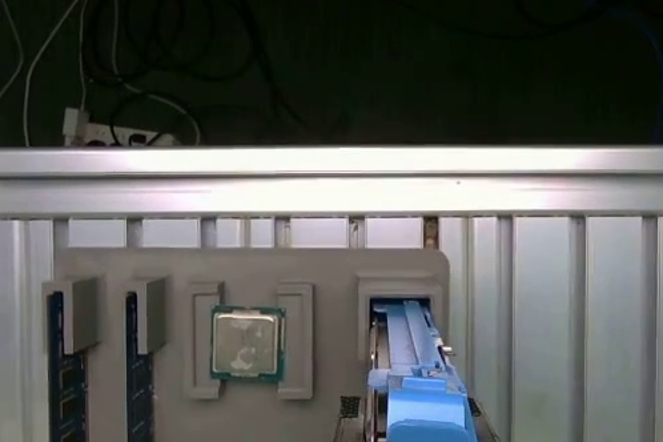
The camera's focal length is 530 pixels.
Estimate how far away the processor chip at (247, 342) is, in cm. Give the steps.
Actual size ~ 3.6 cm
Opposite edges: (247, 308), (247, 378)
Size in the image = 378 - 308 = 70 px
Depth = focal length * actual size / size in the image = 530 * 3.6 / 70 = 27.3 cm
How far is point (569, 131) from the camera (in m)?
1.124
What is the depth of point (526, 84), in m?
1.117
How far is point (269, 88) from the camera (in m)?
1.103
